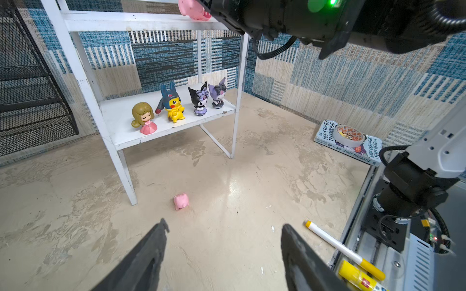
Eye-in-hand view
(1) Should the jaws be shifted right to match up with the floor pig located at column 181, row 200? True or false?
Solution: false
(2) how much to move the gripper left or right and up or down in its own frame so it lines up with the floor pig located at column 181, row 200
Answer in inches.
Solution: 3.5 inches left, 7.2 inches down
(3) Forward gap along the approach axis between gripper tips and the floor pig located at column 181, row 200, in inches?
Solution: approx. 8.0 inches
